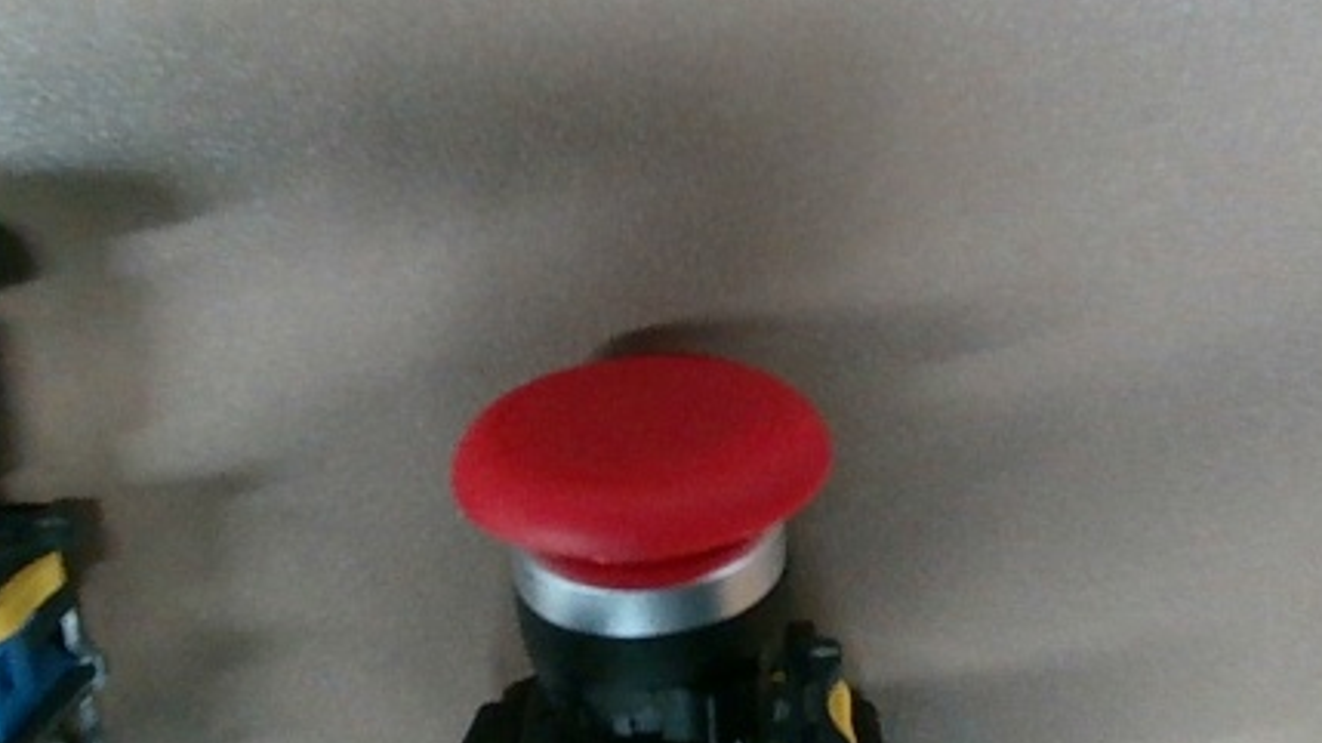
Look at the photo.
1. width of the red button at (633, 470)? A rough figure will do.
4 cm
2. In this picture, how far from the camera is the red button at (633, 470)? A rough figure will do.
12 cm
